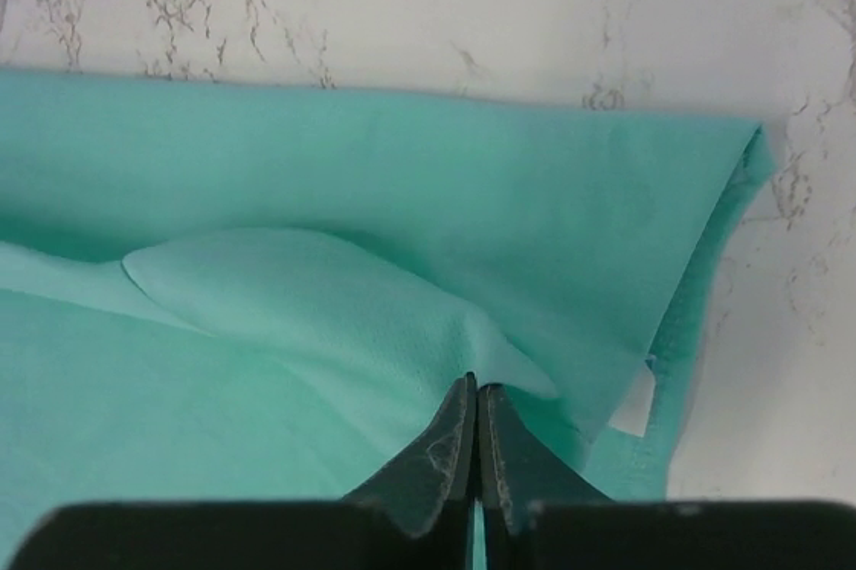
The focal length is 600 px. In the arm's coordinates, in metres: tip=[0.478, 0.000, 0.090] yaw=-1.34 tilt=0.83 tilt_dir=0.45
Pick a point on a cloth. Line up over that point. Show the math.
Cloth: at (255, 278)
Going straight down, the gripper lands at: (506, 373)
Offset right in the image: about -0.088 m
Offset up in the image: about 0.030 m
Image right, in the arm's axes = (cos(yaw), sin(yaw)) = (cos(-1.34), sin(-1.34)) = (0.229, -0.973)
Image up, in the arm's axes = (-sin(yaw), cos(yaw)) = (0.973, 0.229)
Move = offset right * image right + offset up * image up = -0.088 * (0.229, -0.973) + 0.030 * (0.973, 0.229) = (0.009, 0.092) m
New position = tip + move = (0.478, 0.000) + (0.009, 0.092) = (0.487, 0.092) m
Length of the move = sqrt(0.009^2 + 0.092^2) = 0.092 m
Already lined up (within 0.02 m)? 0.092 >= 0.02, so no
